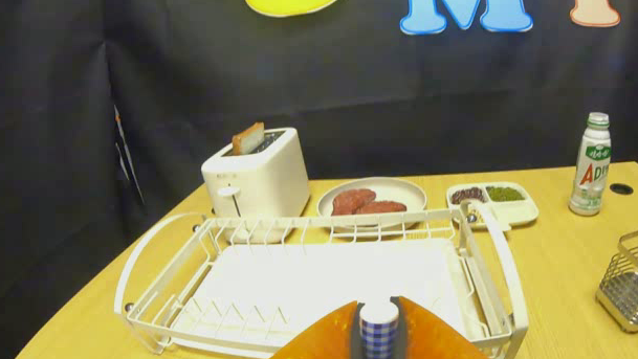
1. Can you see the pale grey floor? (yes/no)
no
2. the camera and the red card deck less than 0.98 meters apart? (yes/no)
red card deck not found
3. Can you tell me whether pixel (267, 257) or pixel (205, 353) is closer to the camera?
pixel (205, 353)
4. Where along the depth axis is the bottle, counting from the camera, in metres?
0.416 meters
